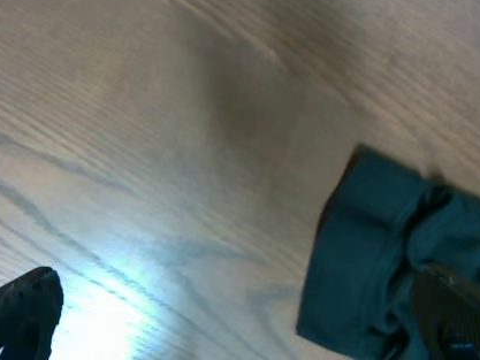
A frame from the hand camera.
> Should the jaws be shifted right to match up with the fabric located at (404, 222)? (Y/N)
Y
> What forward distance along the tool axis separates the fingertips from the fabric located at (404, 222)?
Around 242mm
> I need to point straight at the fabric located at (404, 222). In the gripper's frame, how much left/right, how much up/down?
Right by 172mm / down by 160mm
